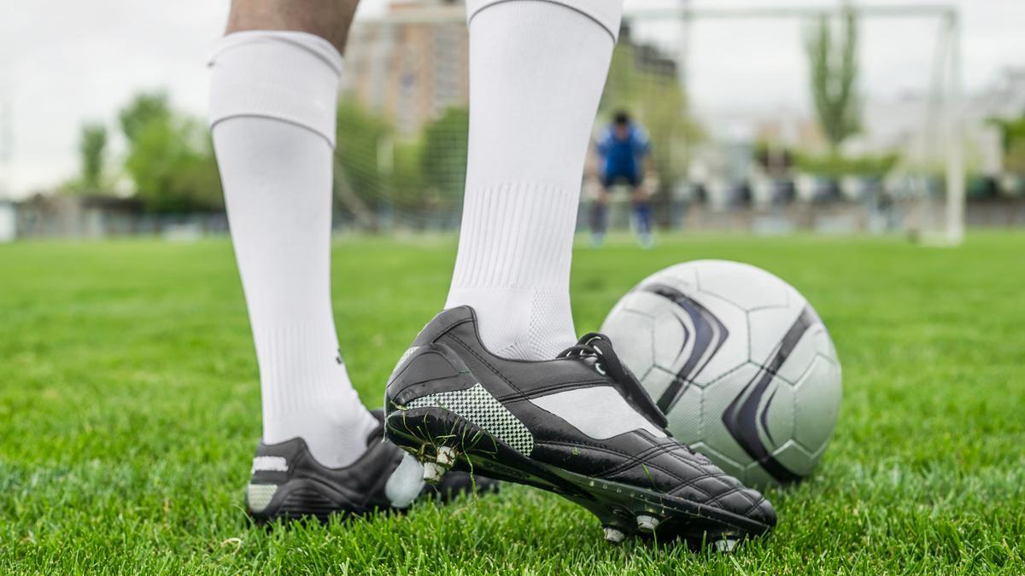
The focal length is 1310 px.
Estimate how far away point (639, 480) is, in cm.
90.7
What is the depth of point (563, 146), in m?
0.926
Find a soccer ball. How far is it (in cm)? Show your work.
Pixel: (733, 367)
Endpoints: (645, 279), (821, 453)
Apparent span = sqrt((821 - 645)^2 + (453 - 279)^2) = 247 px
Real span: about 21.8 cm
Depth = focal length * real span / apparent span = 1310 * 21.8 / 247 = 115.6 cm
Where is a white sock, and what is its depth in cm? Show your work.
Pixel: (287, 230)
Endpoints: (260, 31), (324, 464)
Apparent span = sqrt((324 - 260)^2 + (464 - 31)^2) = 438 px
Real span: about 35.2 cm
Depth = focal length * real span / apparent span = 1310 * 35.2 / 438 = 105.3 cm
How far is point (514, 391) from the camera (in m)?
0.912
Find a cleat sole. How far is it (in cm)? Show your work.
Pixel: (567, 484)
Endpoints: (385, 419), (764, 533)
Apparent span = sqrt((764 - 385)^2 + (533 - 419)^2) = 396 px
Real span: about 27.5 cm
Depth = focal length * real span / apparent span = 1310 * 27.5 / 396 = 91.0 cm
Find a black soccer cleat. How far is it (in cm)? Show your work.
Pixel: (563, 436)
Endpoints: (400, 365), (772, 525)
Apparent span = sqrt((772 - 400)^2 + (525 - 365)^2) = 405 px
Real span: about 28.2 cm
Depth = focal length * real span / apparent span = 1310 * 28.2 / 405 = 91.2 cm
